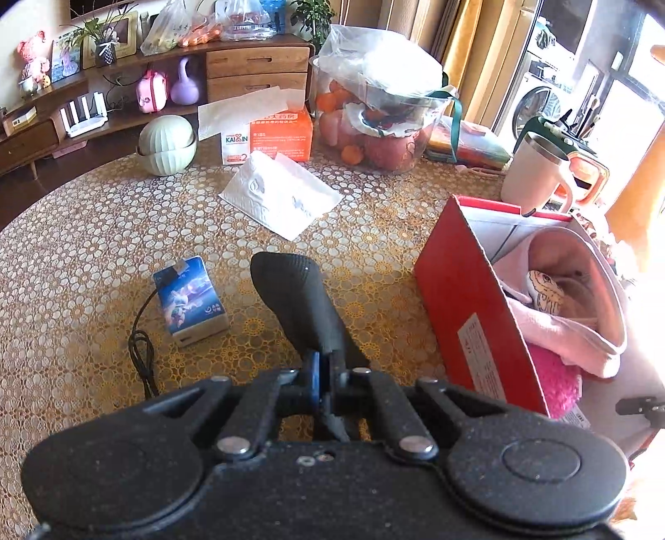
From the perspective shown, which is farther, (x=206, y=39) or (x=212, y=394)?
(x=206, y=39)

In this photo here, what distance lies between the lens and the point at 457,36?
101.9 centimetres

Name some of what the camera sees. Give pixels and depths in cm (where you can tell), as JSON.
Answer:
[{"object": "red box", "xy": [461, 291], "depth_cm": 23.0}, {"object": "small blue pack", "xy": [191, 299], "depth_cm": 24.1}, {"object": "black cable", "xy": [141, 349]}]

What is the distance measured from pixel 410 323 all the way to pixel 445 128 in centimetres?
41.5

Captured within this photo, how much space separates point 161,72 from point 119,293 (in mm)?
1395

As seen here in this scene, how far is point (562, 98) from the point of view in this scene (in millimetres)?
1276

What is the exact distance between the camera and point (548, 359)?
7.51 inches

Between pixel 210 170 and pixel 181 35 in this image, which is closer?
pixel 210 170

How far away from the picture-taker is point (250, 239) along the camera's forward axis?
32.6cm

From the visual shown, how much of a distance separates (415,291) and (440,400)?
0.799 feet

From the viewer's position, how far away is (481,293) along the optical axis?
8.05 inches

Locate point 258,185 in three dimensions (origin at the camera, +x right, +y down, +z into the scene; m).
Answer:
(-0.082, -0.118, 0.356)

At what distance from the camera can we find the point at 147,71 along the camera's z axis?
1.021 m

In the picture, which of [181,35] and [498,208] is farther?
[181,35]

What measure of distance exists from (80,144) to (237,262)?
1660 mm

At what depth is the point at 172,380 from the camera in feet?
0.734

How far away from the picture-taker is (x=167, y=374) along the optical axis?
226mm

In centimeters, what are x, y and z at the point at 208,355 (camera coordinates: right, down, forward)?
(-9.9, 6.0, 24.2)
